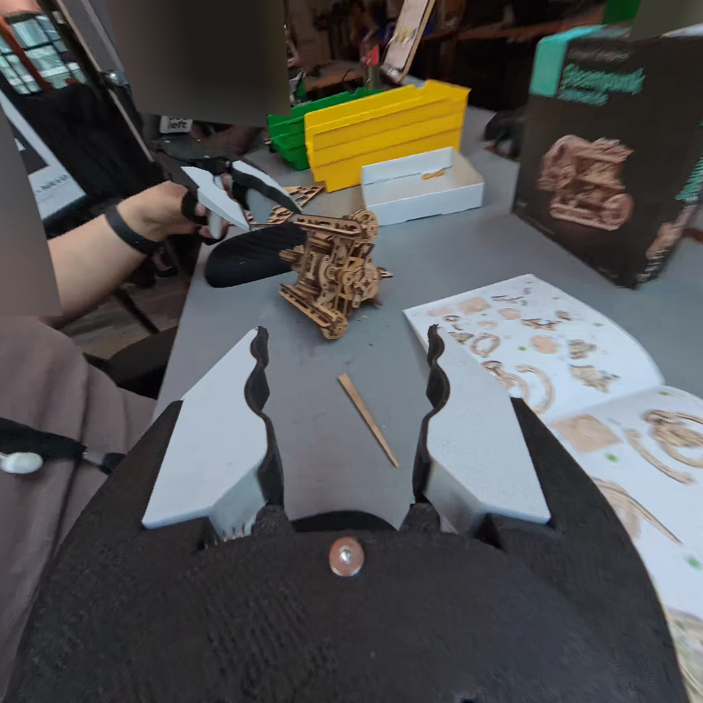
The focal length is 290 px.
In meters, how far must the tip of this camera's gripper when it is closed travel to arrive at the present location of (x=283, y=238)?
0.355

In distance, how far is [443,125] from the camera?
1.746 ft

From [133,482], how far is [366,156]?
624 millimetres

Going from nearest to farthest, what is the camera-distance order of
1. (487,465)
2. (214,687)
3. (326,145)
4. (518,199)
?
(214,687) < (487,465) < (518,199) < (326,145)

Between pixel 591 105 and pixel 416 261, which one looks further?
pixel 416 261

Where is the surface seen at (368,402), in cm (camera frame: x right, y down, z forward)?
(1.4, 4.3, 25.3)

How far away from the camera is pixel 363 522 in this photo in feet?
0.587

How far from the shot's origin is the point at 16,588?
0.569ft

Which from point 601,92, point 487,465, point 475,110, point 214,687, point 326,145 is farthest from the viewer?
point 475,110

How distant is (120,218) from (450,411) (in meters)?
0.475

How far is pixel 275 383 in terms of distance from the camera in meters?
0.287

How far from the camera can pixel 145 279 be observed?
51.33 inches

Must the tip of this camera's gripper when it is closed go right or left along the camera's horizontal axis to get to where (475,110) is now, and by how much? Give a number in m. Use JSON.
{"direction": "right", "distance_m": 0.342}

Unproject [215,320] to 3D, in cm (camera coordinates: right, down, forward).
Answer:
(-17.3, -3.9, 37.5)

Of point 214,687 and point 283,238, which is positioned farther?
point 283,238

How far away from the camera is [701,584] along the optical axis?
14.1 cm

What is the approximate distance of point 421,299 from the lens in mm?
326

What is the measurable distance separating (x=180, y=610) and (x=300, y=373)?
24.7 cm

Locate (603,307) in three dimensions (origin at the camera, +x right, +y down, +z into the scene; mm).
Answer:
(231, -40, 271)

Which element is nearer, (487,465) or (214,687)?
(214,687)

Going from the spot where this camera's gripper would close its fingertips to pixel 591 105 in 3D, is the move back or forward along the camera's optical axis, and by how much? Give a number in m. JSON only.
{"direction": "forward", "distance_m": 0.104}

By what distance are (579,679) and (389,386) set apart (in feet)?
0.724

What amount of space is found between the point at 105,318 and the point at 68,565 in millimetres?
2363

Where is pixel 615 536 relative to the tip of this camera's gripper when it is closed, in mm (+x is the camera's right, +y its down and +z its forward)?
(52, 49, -97)

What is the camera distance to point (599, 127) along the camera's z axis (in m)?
0.255

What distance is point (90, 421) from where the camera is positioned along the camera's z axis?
0.855 feet

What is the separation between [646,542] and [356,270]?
0.275 meters
